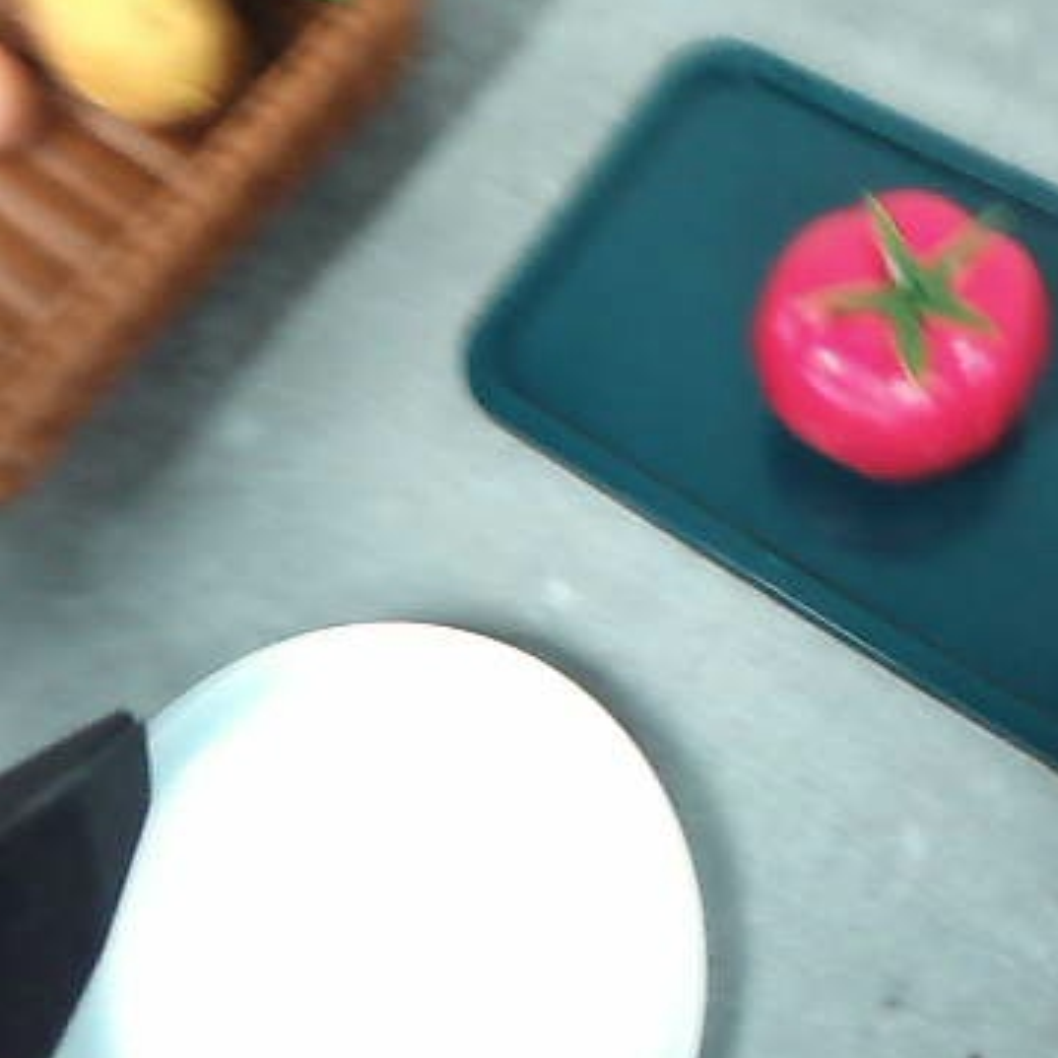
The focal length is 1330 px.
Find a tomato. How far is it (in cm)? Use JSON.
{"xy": [902, 317], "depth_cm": 35.2}
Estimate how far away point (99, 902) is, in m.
0.11
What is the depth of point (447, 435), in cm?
43.6
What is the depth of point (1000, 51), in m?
0.46
